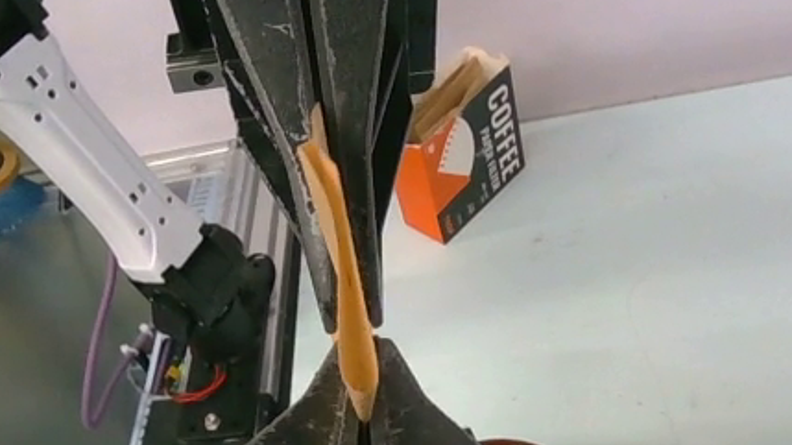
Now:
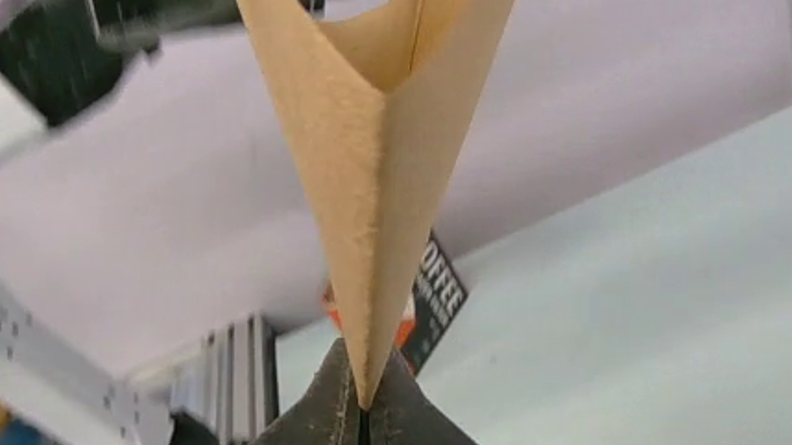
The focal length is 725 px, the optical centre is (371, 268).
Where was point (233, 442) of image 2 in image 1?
[249, 257]
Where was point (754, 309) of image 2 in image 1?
out of view
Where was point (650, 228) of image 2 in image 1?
[733, 145]
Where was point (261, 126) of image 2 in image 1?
out of view
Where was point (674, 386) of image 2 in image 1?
[719, 315]
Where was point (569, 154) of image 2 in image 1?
[668, 43]
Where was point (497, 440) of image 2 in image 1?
[529, 322]
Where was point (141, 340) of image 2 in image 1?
[167, 126]
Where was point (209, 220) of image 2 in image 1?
hidden
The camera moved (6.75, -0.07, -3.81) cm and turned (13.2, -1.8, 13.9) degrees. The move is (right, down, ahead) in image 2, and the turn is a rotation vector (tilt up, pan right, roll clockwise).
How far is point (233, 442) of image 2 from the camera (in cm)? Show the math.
Same point in image 1: (249, 257)
Lens distortion: small
Without the rotation = (249, 257) rotated by (-13.2, 1.8, -13.9) degrees = (291, 452)
Parallax in x = 291 − 233 = 58 px
Pixels from centre = 291 − 371 = -80 px
Depth = (focal length × move right − pixels from centre × move ahead) / parallax = (725 × 6.75 − (-80) × (-3.81)) / 58 = (4893.75 − 304.8) / 58 = 4588.95 / 58 = 79.1 cm
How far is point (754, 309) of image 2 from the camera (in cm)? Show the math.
Same point in image 1: out of view, so can't triangulate
Depth ≈ 63.2 cm
